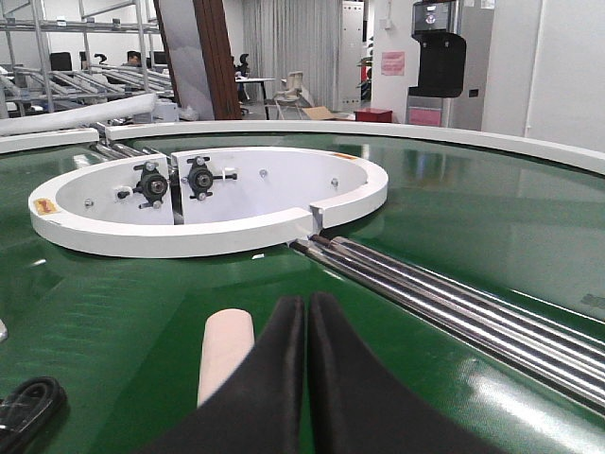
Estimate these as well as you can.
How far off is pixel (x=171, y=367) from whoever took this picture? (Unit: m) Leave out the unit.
0.409
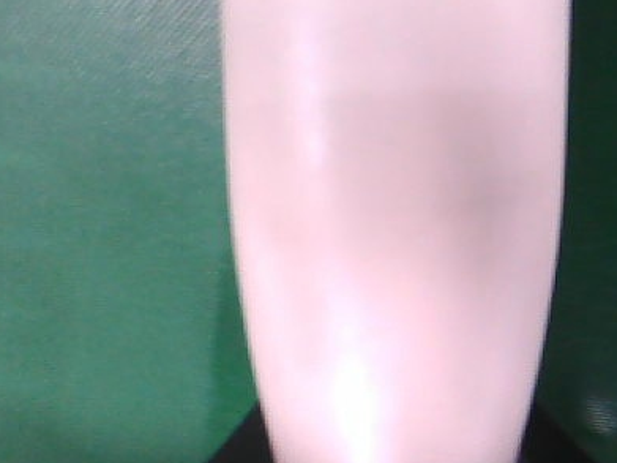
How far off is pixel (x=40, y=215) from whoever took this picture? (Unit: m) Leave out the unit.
0.196
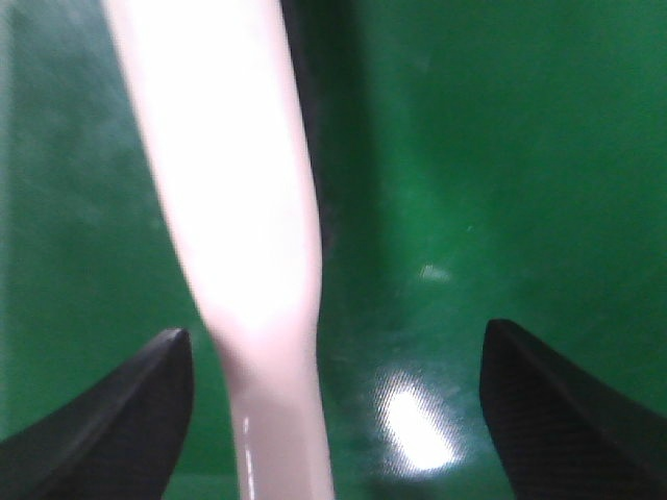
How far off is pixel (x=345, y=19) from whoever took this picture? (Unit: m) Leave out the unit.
0.175
